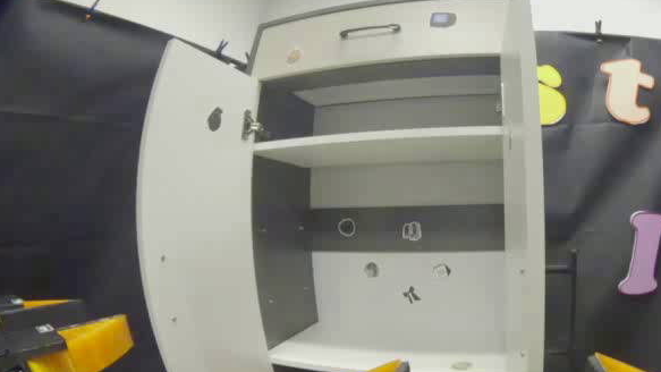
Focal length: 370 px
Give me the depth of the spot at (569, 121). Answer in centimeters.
around 90.7 cm
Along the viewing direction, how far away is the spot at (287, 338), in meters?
around 0.741 m
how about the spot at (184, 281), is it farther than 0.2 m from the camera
yes
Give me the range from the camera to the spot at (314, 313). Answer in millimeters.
around 877 mm
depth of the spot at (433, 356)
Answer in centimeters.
around 58.4 cm
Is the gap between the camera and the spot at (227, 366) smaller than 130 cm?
yes
